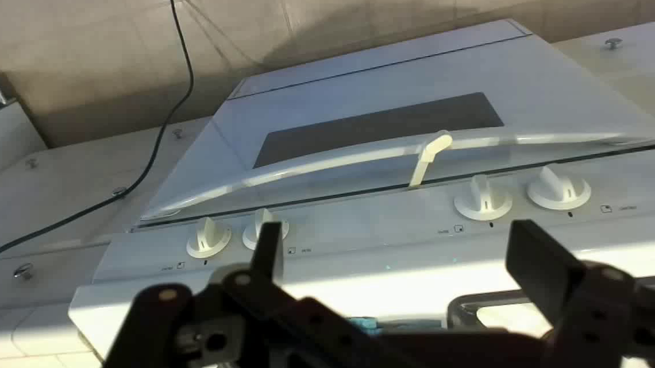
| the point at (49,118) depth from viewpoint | 143.6 cm. |
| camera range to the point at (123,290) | 50.0 cm. |
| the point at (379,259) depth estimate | 44.3 cm. |
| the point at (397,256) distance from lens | 44.0 cm. |
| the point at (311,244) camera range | 48.3 cm. |
